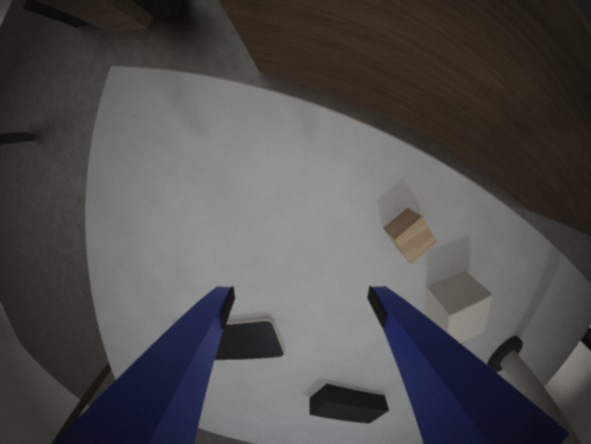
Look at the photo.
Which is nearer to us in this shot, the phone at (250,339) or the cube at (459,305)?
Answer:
The cube
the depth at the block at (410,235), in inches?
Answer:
Approximately 7.5 inches
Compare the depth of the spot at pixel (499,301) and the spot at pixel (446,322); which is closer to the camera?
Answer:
The spot at pixel (446,322)
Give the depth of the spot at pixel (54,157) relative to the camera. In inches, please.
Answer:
Approximately 34.5 inches
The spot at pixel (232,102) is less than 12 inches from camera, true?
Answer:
Yes
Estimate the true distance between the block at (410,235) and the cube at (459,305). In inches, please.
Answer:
Approximately 4.0 inches
